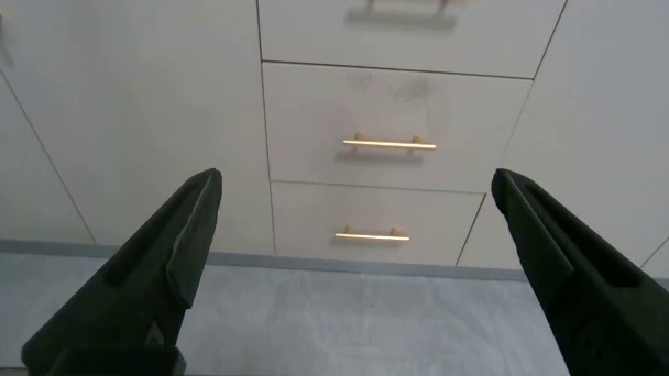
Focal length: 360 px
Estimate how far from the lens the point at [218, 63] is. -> About 543 mm
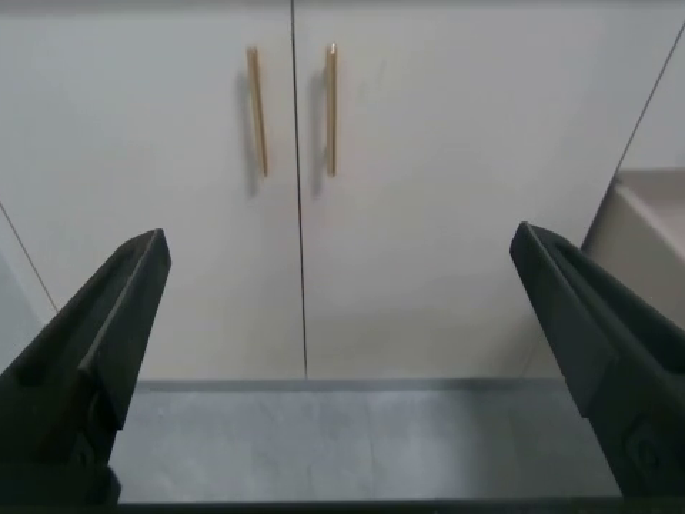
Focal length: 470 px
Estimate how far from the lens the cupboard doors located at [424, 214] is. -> About 647 mm
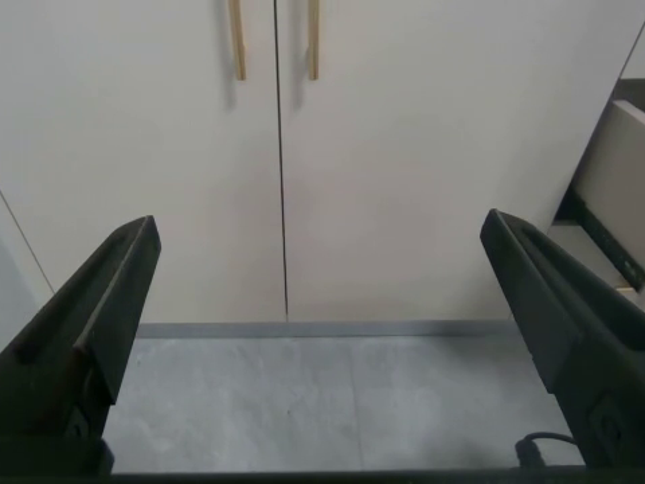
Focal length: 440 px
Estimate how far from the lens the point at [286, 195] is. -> About 628 mm
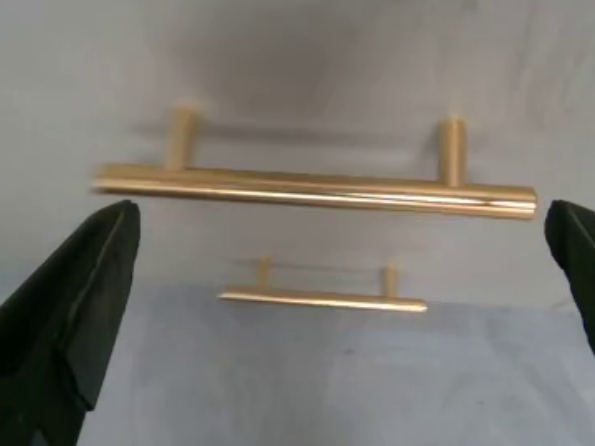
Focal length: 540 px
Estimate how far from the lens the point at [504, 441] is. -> About 543 mm
